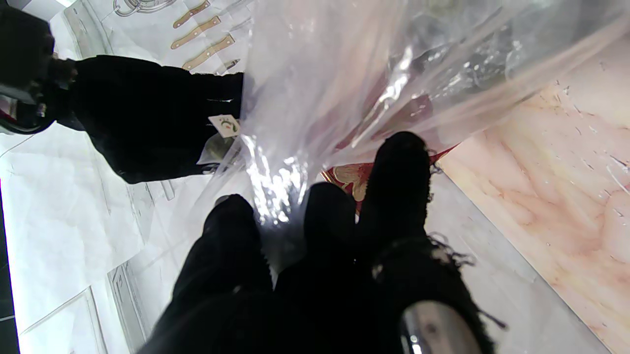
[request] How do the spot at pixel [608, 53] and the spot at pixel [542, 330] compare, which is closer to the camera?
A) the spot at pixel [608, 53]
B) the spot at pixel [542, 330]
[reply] A)
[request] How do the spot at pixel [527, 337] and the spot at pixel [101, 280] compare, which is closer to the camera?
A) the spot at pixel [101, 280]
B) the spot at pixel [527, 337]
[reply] B)
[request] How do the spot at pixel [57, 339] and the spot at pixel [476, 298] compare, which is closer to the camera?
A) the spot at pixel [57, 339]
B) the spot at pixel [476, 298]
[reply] B)
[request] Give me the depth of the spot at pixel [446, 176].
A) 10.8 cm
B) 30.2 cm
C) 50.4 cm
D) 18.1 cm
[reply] C)
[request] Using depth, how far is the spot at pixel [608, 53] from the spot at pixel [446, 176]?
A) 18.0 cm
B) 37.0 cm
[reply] B)
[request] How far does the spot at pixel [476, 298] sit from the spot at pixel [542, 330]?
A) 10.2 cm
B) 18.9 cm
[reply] A)
